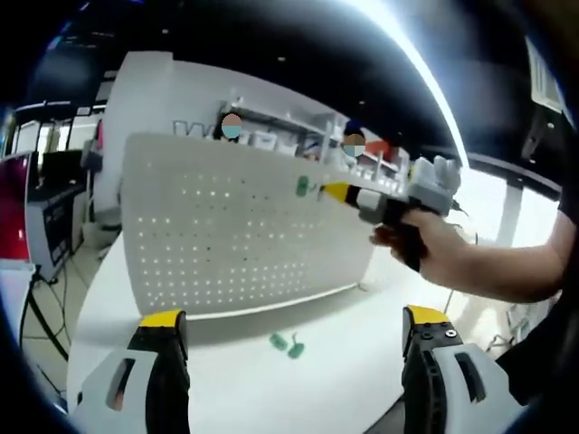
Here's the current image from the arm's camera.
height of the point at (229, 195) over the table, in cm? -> Approx. 28.1cm
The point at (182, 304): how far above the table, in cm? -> Approx. 4.9cm
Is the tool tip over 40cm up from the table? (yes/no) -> No
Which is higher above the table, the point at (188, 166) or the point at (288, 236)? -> The point at (188, 166)
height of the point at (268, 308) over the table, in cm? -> Approx. 0.0cm
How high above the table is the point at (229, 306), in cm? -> Approx. 3.0cm
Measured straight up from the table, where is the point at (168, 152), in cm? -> Approx. 34.3cm
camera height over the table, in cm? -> Approx. 33.7cm
